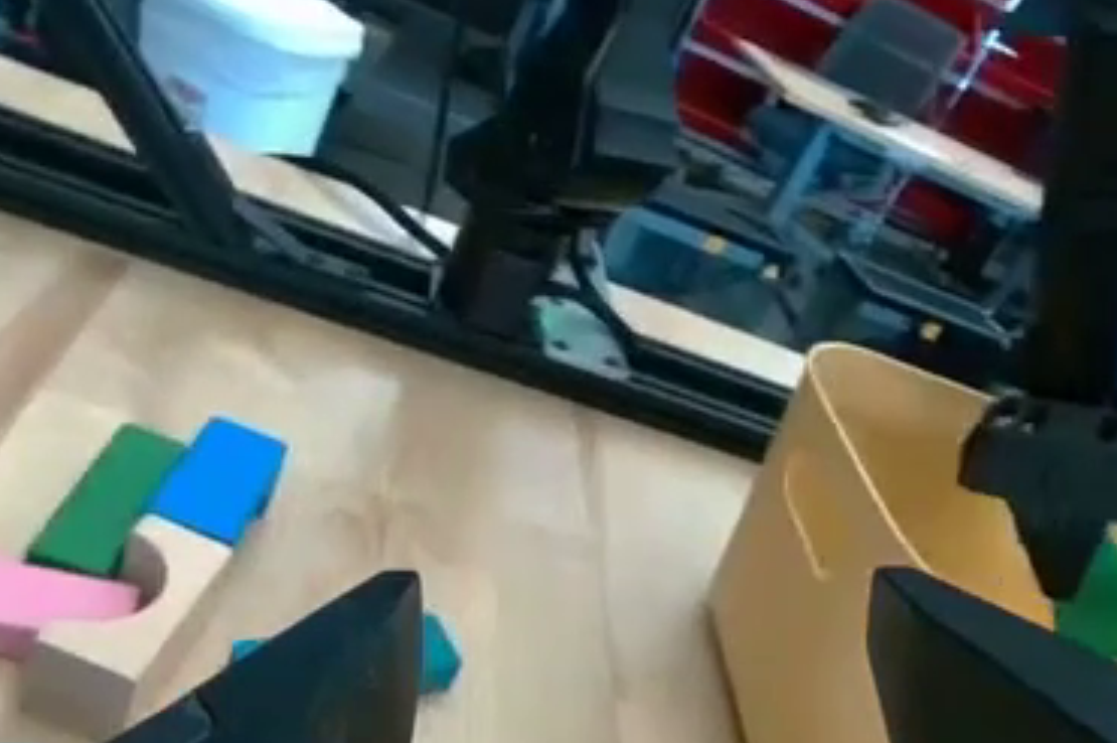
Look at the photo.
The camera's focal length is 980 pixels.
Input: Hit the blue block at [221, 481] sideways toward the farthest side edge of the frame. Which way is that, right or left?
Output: right
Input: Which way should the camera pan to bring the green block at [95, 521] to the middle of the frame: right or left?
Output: left
